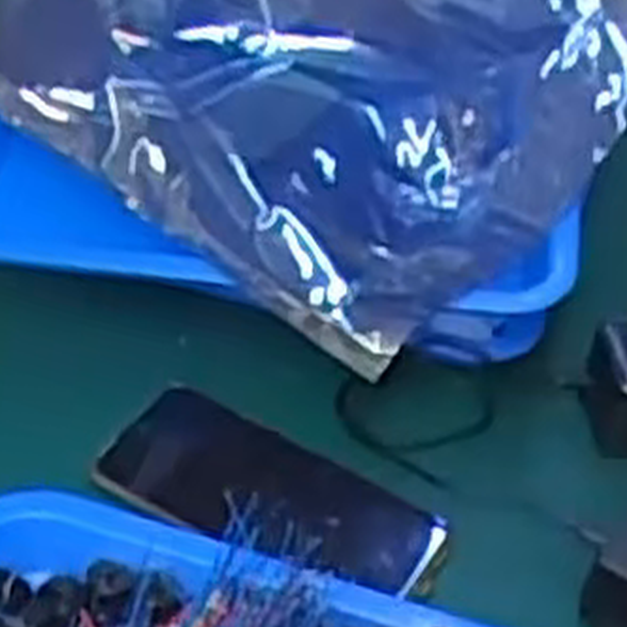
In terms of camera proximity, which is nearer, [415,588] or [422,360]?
[415,588]

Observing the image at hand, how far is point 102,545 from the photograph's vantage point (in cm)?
64.9

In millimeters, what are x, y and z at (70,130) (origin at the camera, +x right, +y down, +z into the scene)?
(-125, -94, 763)

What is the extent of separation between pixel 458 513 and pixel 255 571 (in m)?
0.12

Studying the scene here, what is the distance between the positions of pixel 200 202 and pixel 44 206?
0.256 ft

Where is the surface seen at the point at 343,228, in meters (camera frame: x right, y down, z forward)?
(0.015, -0.042, 0.739)

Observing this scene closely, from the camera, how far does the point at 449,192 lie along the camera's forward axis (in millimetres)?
769

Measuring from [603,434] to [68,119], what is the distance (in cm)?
31.9

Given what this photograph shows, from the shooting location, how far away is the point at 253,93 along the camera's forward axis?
0.76 m

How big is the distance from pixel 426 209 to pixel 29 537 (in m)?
0.26

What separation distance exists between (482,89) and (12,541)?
1.087 ft

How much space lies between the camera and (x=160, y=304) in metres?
0.80

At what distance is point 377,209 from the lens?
75.7 centimetres

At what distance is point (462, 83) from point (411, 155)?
0.145ft

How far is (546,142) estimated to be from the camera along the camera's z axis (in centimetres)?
75.8

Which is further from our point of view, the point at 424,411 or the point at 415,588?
the point at 424,411

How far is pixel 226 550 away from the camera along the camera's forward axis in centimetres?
63.7

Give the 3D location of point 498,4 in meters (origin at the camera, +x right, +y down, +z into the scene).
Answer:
(0.095, -0.159, 0.782)

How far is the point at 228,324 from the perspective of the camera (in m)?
0.79

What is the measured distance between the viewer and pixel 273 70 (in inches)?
30.01
